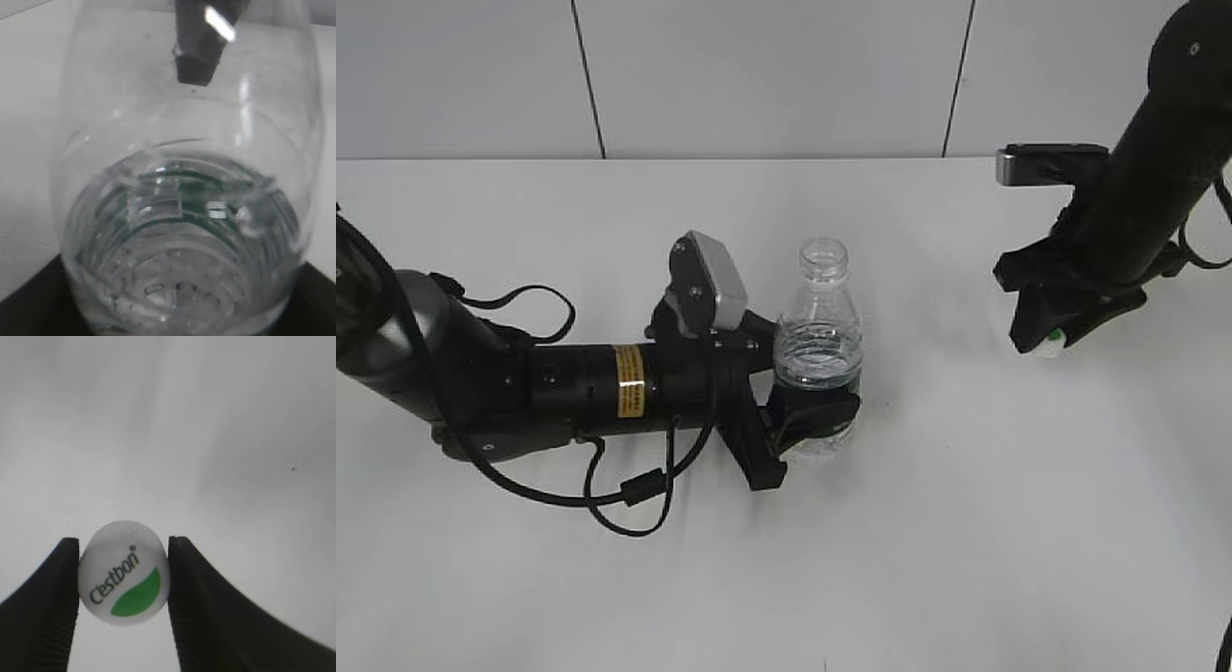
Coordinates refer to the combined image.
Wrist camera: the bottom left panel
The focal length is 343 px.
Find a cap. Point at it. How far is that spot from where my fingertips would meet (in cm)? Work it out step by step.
Where the fingertips would meet: pixel (125, 563), depth ≈ 12.1 cm
Cap: pixel (123, 572), depth ≈ 10.8 cm
Ahead = object depth - fingertip depth = 10.8 - 12.1 = -1.3 cm
Right of the fingertips ≈ 0.0 cm
Down from the fingertips ≈ 0.0 cm
Straight-line distance = sqrt(ahead^2 + right^2 + down^2) = sqrt((-1.3)^2 + 0.0^2 + 0.0^2) = 1.3 cm
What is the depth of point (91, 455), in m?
0.164
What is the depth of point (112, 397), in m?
0.154
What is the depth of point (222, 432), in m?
0.150
